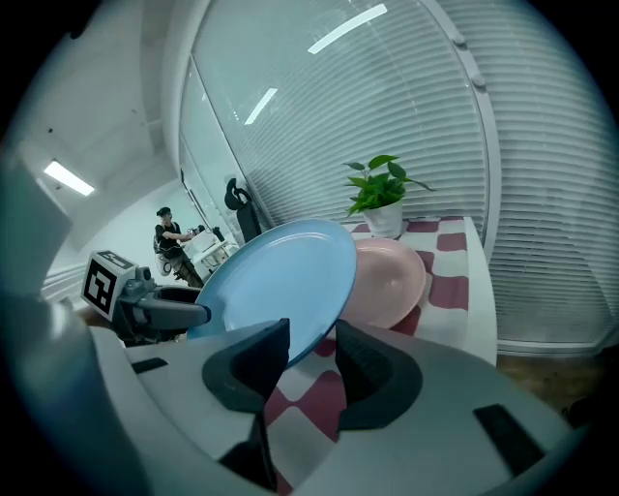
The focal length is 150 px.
viewer distance to the pink plate at column 387, row 282 - 232 mm
farther one between point column 237, row 266 and the blue plate at column 281, row 275 - point column 237, row 266
point column 387, row 156 distance from viewpoint - 296 mm
measured distance point column 295, row 122 to point column 237, row 266 - 572 mm
nearer the camera, point column 228, row 311 or point column 345, row 340 - point column 345, row 340
camera depth of point column 431, row 211 - 355 mm
sensor-to-point column 295, row 122 distance - 461 mm
viewer distance to point column 414, row 311 - 175 mm
